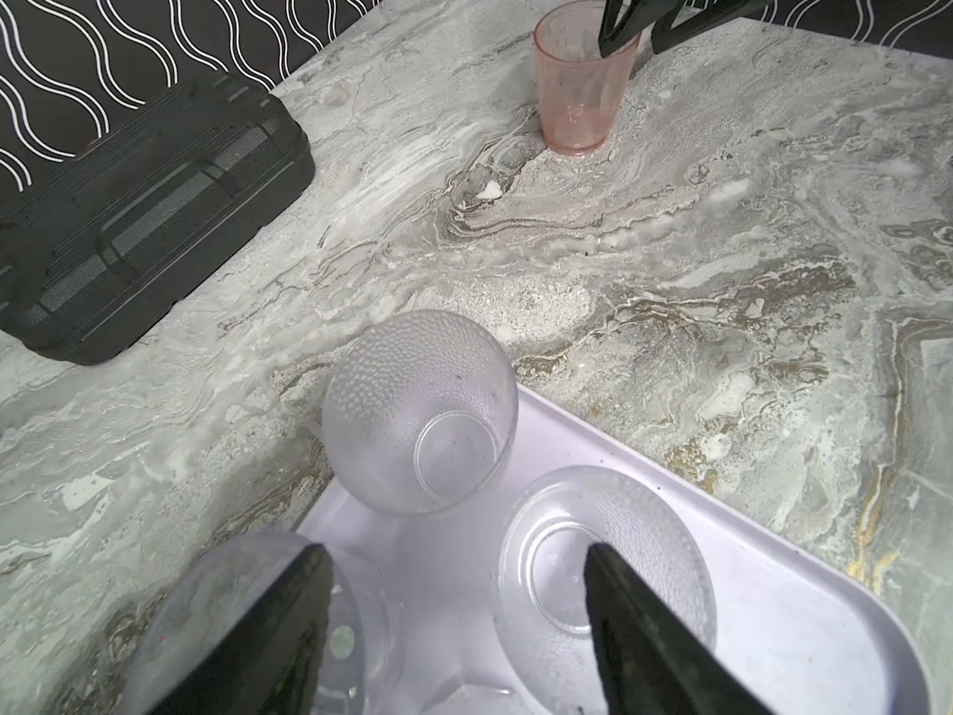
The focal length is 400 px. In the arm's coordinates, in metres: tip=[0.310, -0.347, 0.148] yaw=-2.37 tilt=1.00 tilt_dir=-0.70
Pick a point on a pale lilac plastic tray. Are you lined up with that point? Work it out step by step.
Pale lilac plastic tray: at (812, 642)
Going straight down, the gripper lands at: (498, 574)
Offset right in the picture ≈ 0.138 m
Offset up in the picture ≈ -0.026 m
Picture right, in the arm's axes = (cos(yaw), sin(yaw)) = (cos(-2.37), sin(-2.37)) = (-0.717, -0.697)
Picture up, in the arm's axes = (-sin(yaw), cos(yaw)) = (0.697, -0.717)
Move = offset right · picture right + offset up · picture up = 0.138 · (-0.717, -0.697) + (-0.026) · (0.697, -0.717) = (-0.117, -0.078) m
Goal = tip + move = (0.310, -0.347) + (-0.117, -0.078) = (0.193, -0.425) m
Distance to move = √((-0.117)² + (-0.078)²) = 0.141 m
Lined up (within 0.02 m)? 0.141 ≥ 0.02, so no
